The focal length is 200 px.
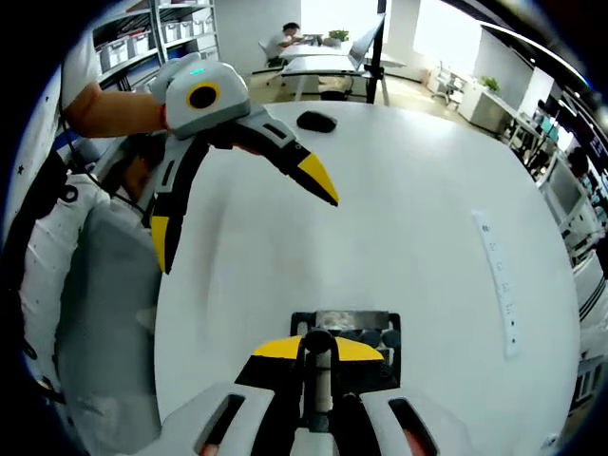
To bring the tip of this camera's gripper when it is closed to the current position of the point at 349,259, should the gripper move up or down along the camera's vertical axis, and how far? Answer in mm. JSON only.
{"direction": "up", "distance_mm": 38}

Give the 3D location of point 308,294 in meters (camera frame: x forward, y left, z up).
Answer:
(0.252, 0.006, -0.067)

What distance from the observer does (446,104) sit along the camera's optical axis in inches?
98.69

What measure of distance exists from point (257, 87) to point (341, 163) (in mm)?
3209

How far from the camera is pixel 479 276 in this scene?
259 mm

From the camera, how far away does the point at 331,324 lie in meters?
0.193

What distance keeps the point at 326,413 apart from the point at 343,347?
149 millimetres

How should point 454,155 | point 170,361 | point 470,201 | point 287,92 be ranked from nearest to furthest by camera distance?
point 170,361
point 470,201
point 454,155
point 287,92

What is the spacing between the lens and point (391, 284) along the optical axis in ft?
0.848

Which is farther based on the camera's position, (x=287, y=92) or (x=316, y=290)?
(x=287, y=92)

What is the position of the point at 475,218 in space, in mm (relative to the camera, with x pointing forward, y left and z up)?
(317, -338, 49)

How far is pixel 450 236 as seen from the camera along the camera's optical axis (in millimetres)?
297

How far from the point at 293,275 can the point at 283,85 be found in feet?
10.891

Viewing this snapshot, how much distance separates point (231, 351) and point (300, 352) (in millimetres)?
184

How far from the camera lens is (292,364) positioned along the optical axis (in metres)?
0.072

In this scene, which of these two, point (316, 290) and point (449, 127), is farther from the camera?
point (449, 127)

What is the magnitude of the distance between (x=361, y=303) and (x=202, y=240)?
25.5 cm

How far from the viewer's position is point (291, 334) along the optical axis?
224 mm

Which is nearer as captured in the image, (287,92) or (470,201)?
(470,201)

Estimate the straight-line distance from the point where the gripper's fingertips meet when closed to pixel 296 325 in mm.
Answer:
115

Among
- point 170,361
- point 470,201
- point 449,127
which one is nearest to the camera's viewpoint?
point 170,361

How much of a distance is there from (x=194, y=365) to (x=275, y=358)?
0.221 meters

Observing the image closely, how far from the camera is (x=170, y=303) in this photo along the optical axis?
237 millimetres

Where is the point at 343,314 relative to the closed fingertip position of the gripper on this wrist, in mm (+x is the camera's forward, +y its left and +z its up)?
(73, -28, -13)

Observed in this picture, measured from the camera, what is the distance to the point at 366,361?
7.7cm

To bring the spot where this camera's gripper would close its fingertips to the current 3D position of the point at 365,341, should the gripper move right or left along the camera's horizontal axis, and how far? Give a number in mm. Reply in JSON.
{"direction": "right", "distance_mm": 45}

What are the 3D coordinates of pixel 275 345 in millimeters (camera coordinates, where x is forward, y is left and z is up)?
(88, 18, -50)
